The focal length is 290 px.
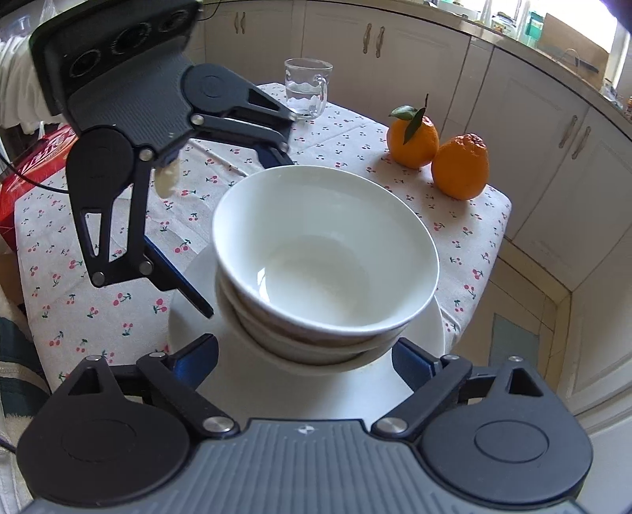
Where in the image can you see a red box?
(35,166)

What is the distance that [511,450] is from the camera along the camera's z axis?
3.9 centimetres

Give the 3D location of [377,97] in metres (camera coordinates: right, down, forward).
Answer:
(0.291, -0.716, 1.036)

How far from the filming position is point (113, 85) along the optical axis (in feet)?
0.381

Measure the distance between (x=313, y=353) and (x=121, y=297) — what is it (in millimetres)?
197

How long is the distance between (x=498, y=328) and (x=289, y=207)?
0.996m

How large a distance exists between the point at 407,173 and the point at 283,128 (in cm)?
24.3

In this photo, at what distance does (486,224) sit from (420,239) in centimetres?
27.2

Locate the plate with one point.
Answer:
(418,336)

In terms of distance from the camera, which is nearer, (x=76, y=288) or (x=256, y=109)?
(x=256, y=109)

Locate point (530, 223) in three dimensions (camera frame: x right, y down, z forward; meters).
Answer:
(0.863, -0.184, 0.884)

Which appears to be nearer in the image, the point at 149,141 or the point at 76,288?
the point at 149,141

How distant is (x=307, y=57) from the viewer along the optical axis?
1.097 meters

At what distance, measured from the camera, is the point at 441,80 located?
32.15 inches

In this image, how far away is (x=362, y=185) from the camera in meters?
0.154

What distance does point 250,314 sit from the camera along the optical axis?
0.112m

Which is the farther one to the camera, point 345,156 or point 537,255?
point 537,255

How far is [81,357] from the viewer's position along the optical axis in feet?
0.591

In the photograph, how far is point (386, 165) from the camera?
382 millimetres
